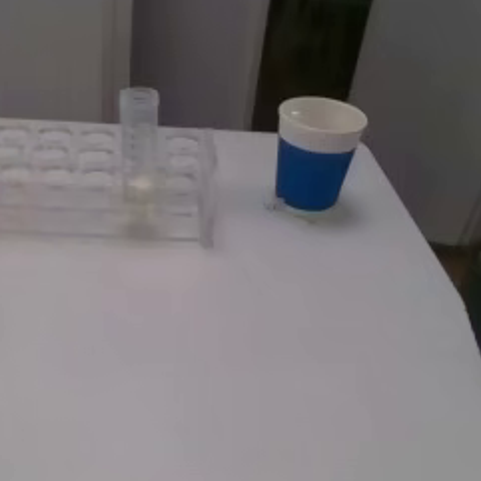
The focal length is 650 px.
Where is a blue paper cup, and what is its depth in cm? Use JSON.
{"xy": [322, 122], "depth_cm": 59.1}
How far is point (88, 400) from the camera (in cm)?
40.8
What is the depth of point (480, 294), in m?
0.11
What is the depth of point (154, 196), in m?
0.54
